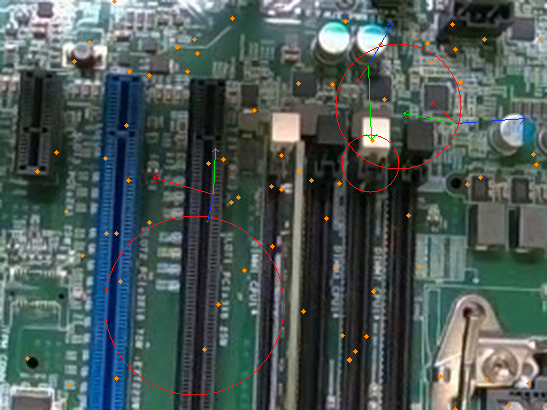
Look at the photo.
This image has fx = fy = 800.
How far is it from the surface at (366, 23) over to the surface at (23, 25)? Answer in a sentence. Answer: As the crow flies, the surface at (366, 23) to the surface at (23, 25) is 0.087 metres.
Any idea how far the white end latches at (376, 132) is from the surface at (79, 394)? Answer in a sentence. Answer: Going straight from the white end latches at (376, 132) to the surface at (79, 394) covers 0.094 metres.
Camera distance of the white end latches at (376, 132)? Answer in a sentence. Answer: From the viewpoint of this photo, the white end latches at (376, 132) are 0.184 metres away.
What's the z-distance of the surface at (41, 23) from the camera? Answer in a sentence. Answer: The camera is separated from the surface at (41, 23) by 0.200 metres.
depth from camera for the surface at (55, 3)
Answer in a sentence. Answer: Looking through the camera, the surface at (55, 3) is about 0.201 metres away.
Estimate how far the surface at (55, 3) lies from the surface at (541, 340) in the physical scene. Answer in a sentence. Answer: The estimated distance from the surface at (55, 3) to the surface at (541, 340) is 0.147 metres.
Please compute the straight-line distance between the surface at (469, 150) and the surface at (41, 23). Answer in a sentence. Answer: The actual distance between the surface at (469, 150) and the surface at (41, 23) is close to 0.112 metres.
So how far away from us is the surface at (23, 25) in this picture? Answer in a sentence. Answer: The distance from the camera to the surface at (23, 25) comes out to 0.199 metres.
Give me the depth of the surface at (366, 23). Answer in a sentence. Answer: From the viewpoint of this photo, the surface at (366, 23) is 0.208 metres away.
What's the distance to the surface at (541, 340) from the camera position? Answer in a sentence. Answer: The surface at (541, 340) has a depth from the camera of 0.197 metres.
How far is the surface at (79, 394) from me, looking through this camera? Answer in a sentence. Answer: The distance from the camera to the surface at (79, 394) is 0.187 metres.
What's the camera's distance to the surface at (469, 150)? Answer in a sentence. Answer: The image puts the surface at (469, 150) at a depth of 0.205 metres.
